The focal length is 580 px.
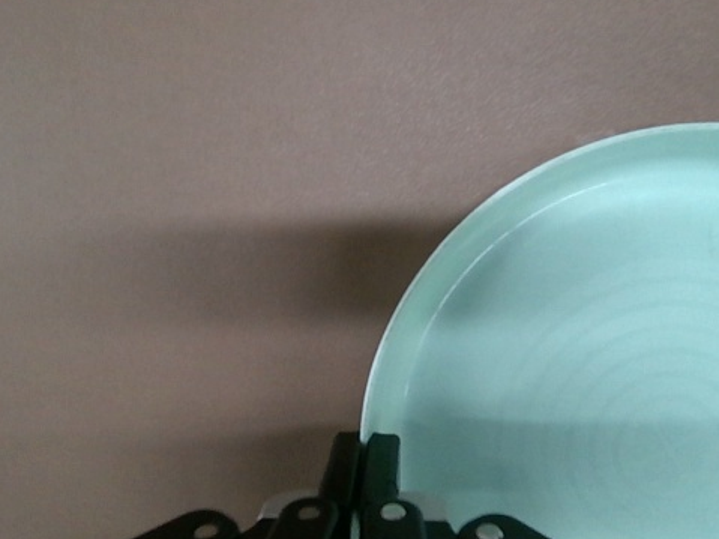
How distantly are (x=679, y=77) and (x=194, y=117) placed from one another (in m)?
0.138

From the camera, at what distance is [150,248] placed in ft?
0.585

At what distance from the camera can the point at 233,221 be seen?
6.85 inches

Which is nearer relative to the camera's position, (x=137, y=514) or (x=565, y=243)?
(x=565, y=243)

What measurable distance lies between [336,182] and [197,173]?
0.041 metres

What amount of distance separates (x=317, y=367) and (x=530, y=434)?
6.6cm

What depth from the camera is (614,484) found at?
0.168 m

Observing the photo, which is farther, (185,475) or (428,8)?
(185,475)

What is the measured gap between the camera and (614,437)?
0.167m

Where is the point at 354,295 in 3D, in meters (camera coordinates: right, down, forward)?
(-0.001, 0.007, 0.173)

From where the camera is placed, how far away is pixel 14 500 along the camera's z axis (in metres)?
0.195

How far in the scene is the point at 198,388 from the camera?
7.18 inches

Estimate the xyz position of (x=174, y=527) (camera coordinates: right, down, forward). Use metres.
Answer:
(-0.035, 0.049, 0.115)

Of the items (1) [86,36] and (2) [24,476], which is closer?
(1) [86,36]

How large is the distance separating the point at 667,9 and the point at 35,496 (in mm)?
240

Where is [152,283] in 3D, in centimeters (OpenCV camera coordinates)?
(-6.2, 0.4, 18.0)

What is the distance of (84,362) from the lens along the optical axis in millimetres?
186

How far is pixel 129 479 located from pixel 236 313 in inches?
2.54

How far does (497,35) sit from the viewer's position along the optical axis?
0.158 meters

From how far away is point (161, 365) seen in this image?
183 mm

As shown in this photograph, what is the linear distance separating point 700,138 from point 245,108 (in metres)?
0.124
